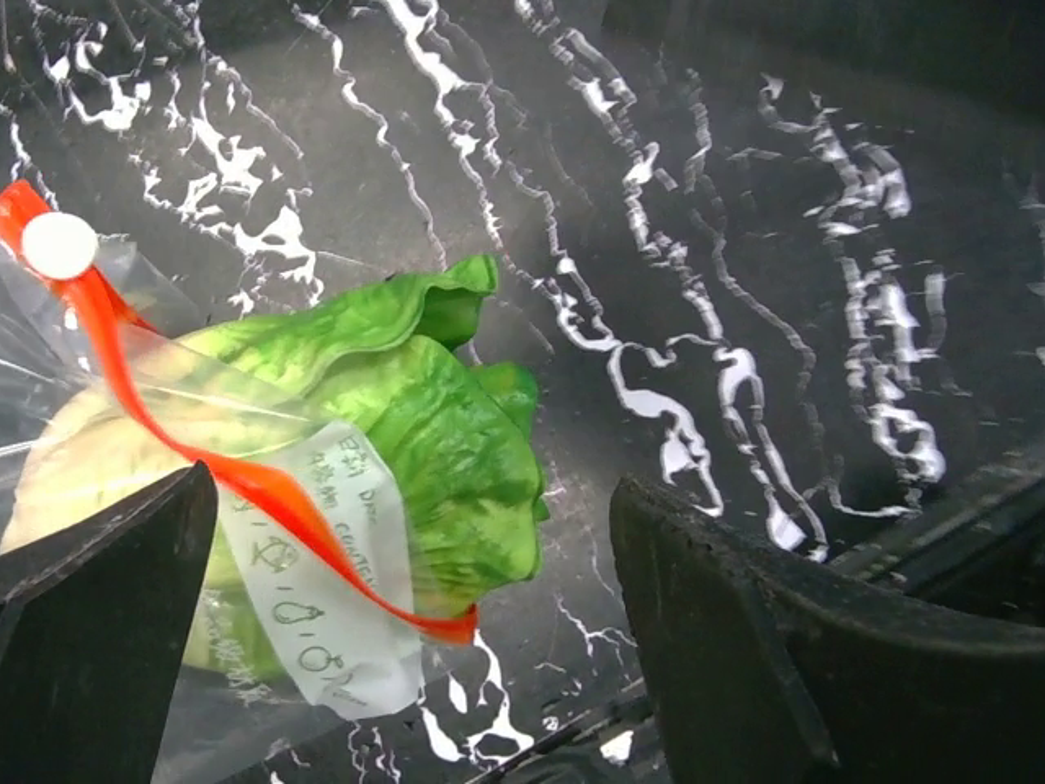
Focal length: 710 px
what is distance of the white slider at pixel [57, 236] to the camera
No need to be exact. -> Approximately 7 inches.
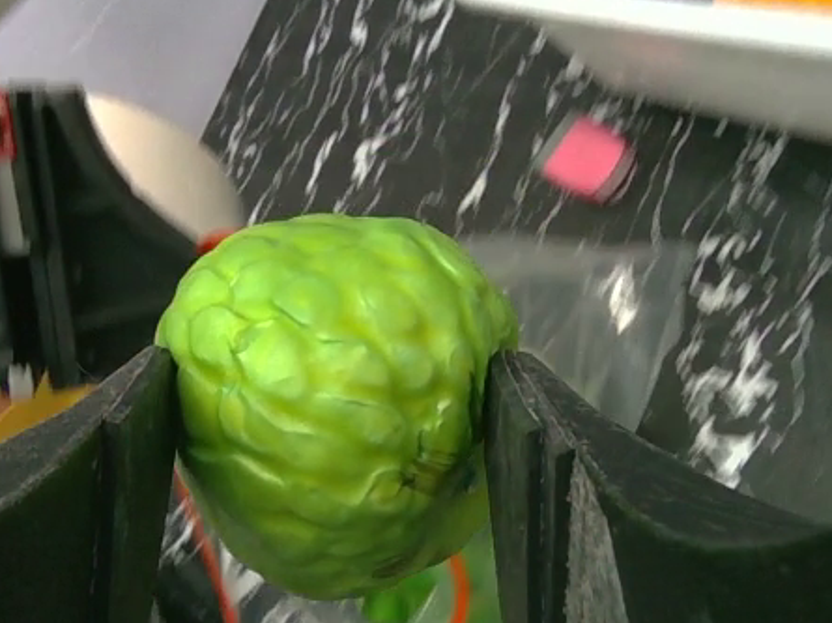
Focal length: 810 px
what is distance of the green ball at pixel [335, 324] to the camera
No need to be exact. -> Approximately 5 inches.
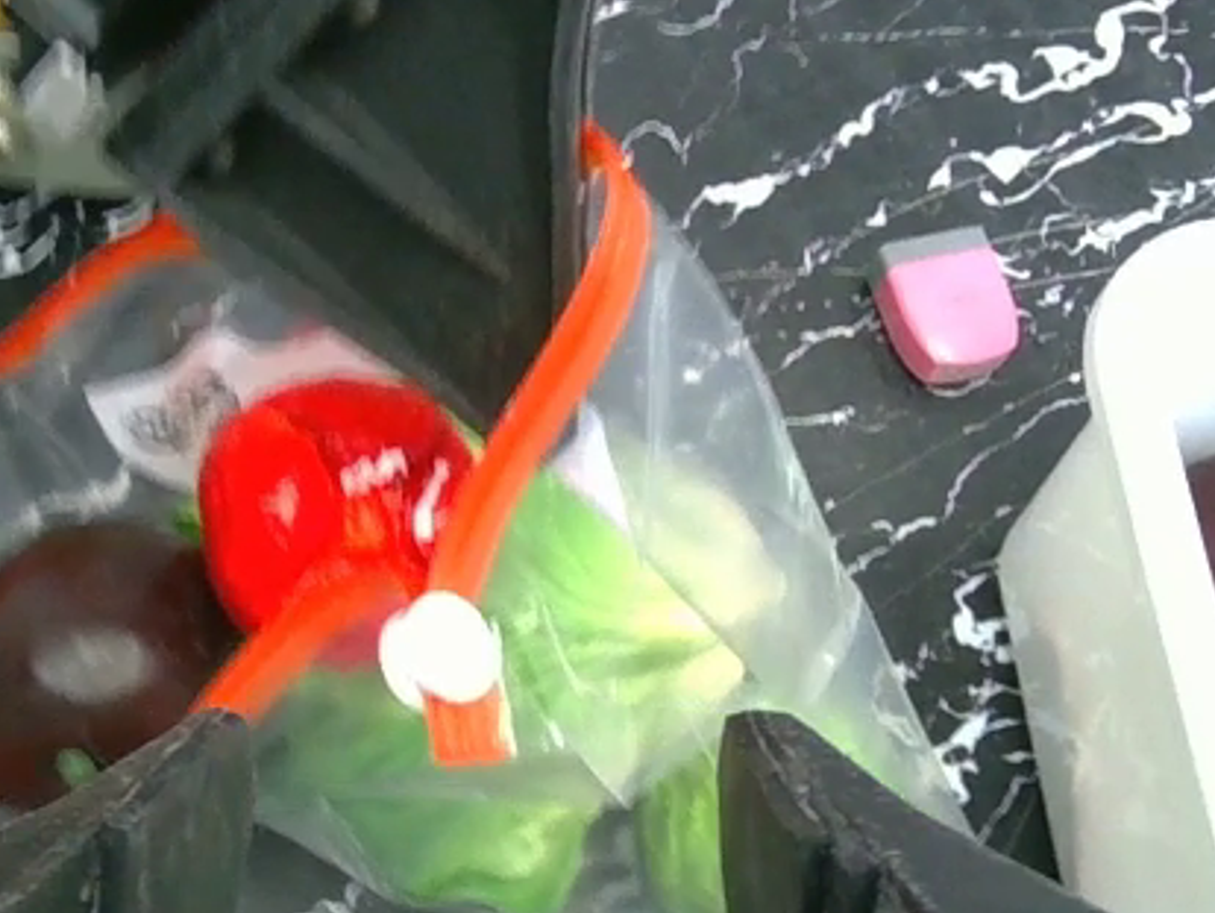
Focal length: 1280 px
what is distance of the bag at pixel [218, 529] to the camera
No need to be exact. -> Approximately 10 inches.
